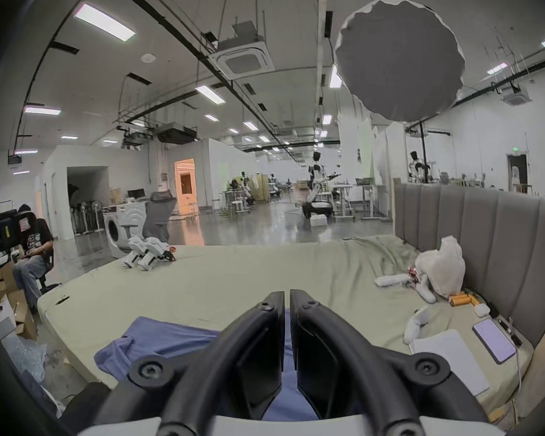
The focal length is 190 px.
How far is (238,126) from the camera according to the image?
7527mm

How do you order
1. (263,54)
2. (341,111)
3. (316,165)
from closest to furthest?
1. (263,54)
2. (316,165)
3. (341,111)

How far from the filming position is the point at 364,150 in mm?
3807

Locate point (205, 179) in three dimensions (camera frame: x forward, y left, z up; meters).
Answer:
(7.208, 2.694, 1.493)

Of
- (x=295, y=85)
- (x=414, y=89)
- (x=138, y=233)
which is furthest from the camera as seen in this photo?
(x=295, y=85)

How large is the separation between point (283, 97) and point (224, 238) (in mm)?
6650

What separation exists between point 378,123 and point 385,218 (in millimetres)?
4526

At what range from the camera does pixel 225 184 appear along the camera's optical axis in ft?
25.084

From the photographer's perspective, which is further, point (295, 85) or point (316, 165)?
point (295, 85)

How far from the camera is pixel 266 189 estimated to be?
24.690ft

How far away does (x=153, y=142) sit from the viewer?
6.683 meters

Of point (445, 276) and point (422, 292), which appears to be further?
point (422, 292)

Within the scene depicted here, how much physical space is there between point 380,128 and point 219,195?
672.1 cm

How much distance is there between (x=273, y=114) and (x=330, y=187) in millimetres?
5321

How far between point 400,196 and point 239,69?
3.749 m

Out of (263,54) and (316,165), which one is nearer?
(263,54)

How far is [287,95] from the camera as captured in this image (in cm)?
691.5

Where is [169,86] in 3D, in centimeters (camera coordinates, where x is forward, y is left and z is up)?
(529.5, 396.4, 477.8)

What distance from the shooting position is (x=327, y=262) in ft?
2.919

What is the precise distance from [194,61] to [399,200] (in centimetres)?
668.2

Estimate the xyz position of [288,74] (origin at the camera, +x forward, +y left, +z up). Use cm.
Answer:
(564.5, -45.8, 522.4)

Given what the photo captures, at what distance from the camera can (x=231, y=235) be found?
372.6 centimetres

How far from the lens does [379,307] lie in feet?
1.612
